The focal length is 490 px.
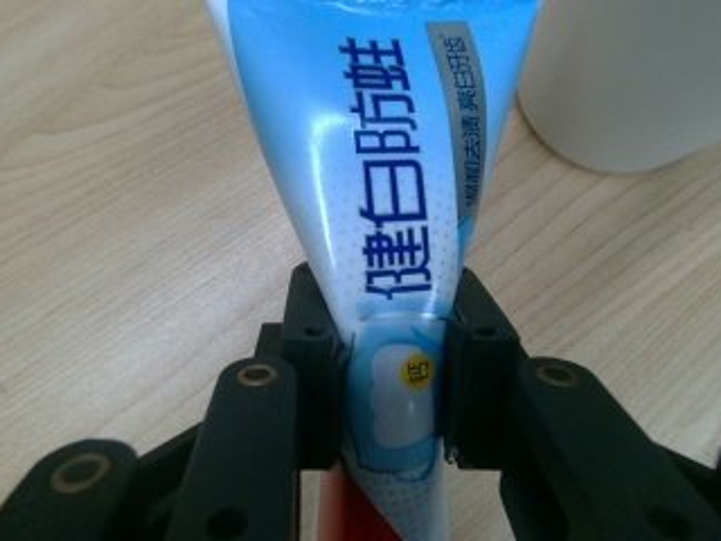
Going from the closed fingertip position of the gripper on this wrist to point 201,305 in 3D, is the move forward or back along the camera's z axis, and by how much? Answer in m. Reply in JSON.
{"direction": "forward", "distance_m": 0.056}

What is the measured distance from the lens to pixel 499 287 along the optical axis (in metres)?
0.173

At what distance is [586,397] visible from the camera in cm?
7.0

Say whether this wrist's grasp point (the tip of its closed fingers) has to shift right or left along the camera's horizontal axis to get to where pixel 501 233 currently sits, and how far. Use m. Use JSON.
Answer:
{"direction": "right", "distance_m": 0.047}

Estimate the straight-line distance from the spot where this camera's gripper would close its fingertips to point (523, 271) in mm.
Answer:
81

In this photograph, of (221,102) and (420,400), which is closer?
(420,400)

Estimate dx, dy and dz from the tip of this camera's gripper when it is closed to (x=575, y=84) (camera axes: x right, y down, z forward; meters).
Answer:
(0.058, -0.060, 0.027)

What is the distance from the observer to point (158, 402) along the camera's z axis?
16.6 cm

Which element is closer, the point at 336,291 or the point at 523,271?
the point at 336,291

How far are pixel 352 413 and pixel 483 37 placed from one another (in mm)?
66

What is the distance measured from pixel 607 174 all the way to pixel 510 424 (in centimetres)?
13.1

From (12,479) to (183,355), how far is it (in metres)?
0.074

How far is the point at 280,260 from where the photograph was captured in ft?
0.566

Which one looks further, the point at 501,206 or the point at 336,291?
the point at 501,206

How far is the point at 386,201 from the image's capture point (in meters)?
0.078

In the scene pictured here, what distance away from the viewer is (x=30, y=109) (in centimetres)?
17.6

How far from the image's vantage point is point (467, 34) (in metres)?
0.079

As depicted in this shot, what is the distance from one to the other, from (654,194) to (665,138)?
1.57 inches

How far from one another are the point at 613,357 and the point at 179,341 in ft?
0.493

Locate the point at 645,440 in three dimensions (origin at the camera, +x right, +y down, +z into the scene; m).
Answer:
(0.035, 0.021, 0.062)

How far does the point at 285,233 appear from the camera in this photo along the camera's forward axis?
174 mm

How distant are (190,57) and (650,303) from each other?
7.38 inches

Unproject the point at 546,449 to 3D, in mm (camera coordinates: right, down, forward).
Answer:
(23, 23, 63)

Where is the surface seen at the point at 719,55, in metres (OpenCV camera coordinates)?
(0.072, -0.043, 0.102)

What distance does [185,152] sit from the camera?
0.577 feet
